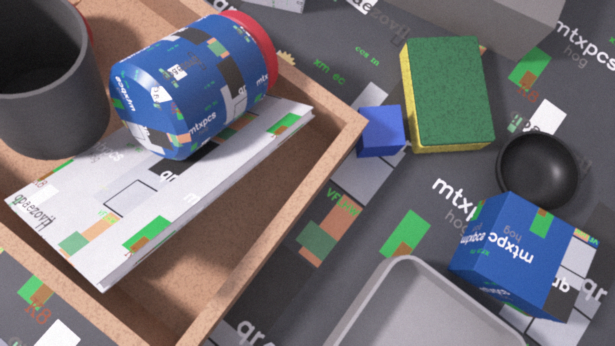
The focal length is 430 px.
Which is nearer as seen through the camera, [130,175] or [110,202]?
[110,202]

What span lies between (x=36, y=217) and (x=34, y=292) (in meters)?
0.13

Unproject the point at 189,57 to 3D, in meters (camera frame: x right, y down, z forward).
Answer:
(-0.081, -0.079, 0.291)

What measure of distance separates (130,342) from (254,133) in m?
0.18

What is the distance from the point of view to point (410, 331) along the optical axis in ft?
1.31

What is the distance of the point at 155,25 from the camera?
45.4 cm

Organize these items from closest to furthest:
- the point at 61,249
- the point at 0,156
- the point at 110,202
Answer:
the point at 61,249
the point at 110,202
the point at 0,156

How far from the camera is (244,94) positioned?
323mm

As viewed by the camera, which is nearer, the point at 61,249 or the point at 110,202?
the point at 61,249

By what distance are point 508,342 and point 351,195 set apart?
0.20m

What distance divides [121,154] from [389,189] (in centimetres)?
25.1

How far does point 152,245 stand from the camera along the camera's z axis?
0.895ft

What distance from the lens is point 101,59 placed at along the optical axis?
44.2cm

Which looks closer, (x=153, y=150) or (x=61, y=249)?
(x=61, y=249)

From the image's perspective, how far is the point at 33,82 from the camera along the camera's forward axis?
36.5 centimetres

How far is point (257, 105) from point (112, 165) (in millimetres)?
128

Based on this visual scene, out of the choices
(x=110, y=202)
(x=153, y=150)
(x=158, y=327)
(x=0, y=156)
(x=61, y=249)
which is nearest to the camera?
(x=61, y=249)

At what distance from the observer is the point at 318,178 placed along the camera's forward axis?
0.35 metres

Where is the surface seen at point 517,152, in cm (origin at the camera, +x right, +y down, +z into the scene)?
(21.8, -2.1, 44.3)

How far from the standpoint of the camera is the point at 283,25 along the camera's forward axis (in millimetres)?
466

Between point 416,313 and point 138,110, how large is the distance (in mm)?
303

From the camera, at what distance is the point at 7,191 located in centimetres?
40.7

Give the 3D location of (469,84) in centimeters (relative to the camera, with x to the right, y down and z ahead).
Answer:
(16.2, -8.8, 42.7)
